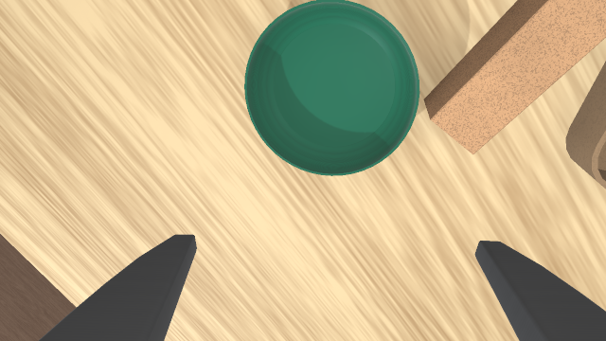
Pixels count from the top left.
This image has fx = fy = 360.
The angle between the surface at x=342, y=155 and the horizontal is 45°.
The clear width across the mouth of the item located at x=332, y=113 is 0.135 m.
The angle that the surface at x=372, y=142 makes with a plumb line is 48°.
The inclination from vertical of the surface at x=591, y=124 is 0°.
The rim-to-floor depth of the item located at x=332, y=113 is 0.025 m.
